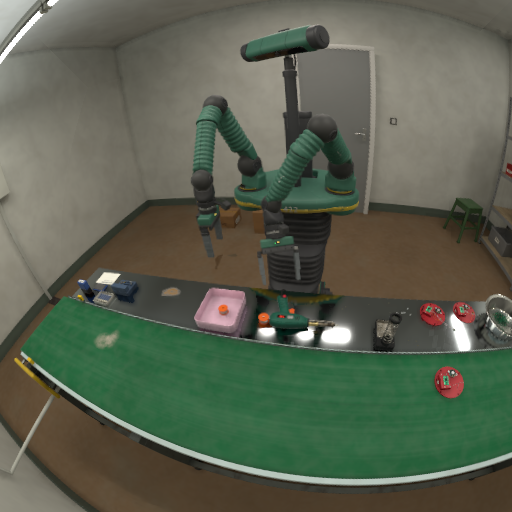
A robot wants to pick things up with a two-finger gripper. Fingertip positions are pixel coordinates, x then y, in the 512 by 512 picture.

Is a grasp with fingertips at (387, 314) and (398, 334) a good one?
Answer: Yes

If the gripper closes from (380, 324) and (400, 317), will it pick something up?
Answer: Yes

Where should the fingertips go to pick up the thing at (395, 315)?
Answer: [[384, 320], [401, 328]]

